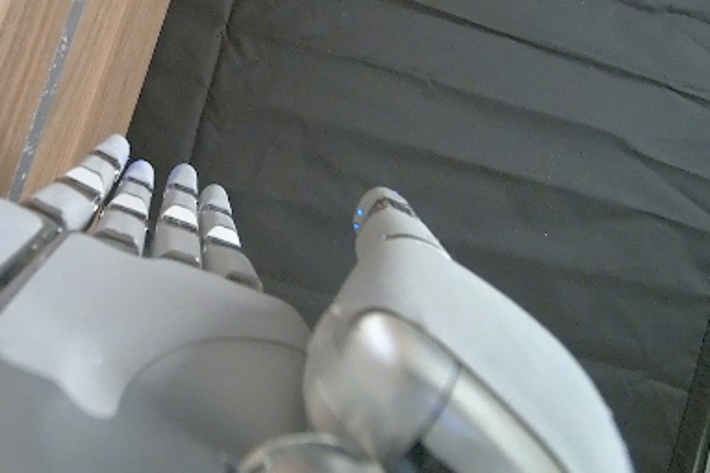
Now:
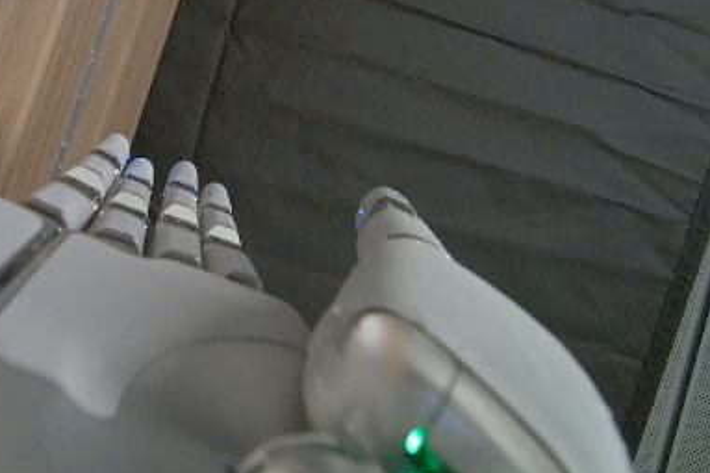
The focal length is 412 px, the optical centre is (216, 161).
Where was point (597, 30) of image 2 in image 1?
[621, 28]
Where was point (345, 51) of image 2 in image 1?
[352, 52]
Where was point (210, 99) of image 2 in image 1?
[205, 105]
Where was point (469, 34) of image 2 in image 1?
[485, 33]
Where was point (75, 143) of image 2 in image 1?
[44, 148]
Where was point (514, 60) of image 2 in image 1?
[534, 60]
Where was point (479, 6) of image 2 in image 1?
[494, 3]
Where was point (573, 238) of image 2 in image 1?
[605, 253]
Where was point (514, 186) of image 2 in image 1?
[538, 197]
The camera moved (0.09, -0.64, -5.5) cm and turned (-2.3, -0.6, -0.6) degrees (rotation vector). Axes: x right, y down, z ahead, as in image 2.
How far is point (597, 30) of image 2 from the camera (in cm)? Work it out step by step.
Same point in image 1: (621, 28)
Lens distortion: small, but non-square pixels can throw off triangulation
Depth by eye ≈ 60.3 cm
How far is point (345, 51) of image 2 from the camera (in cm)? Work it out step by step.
Same point in image 1: (352, 52)
Lens distortion: small, but non-square pixels can throw off triangulation
Depth by eye ≈ 59.6 cm
